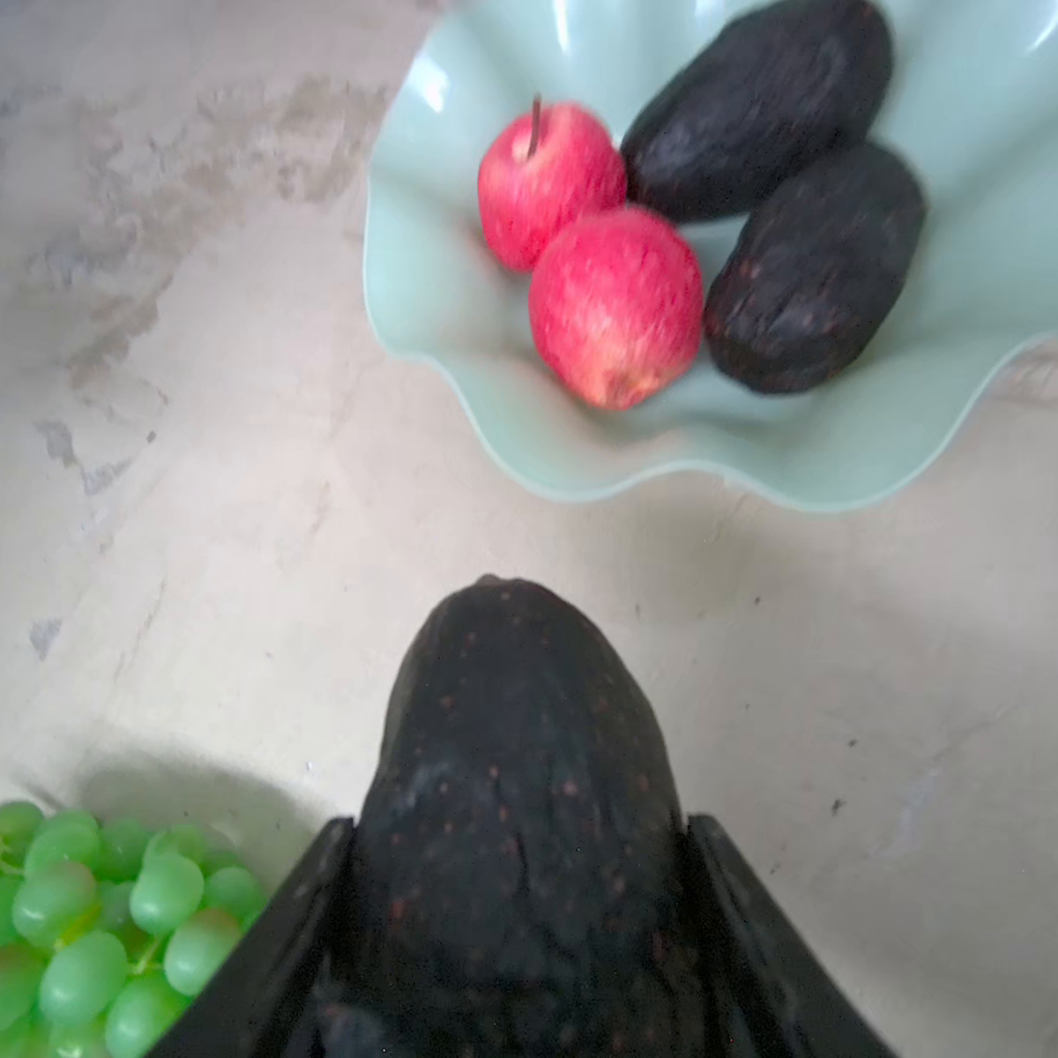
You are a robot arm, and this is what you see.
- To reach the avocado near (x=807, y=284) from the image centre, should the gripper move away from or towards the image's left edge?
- away from
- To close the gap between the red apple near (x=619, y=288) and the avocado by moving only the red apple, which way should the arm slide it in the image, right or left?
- right
